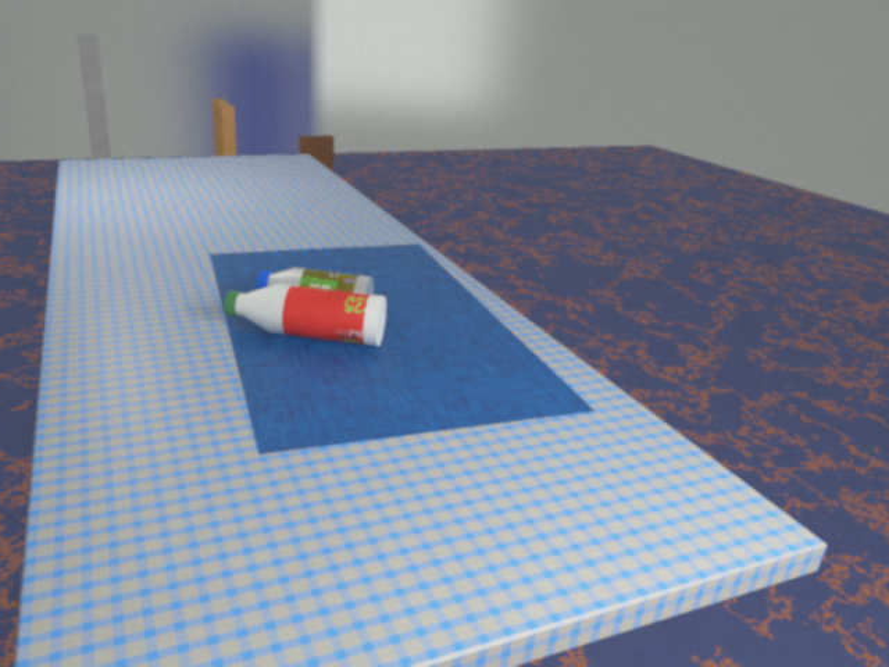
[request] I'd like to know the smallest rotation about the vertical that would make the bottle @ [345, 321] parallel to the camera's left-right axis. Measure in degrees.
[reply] 6°
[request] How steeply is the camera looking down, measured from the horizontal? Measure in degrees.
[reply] 25°
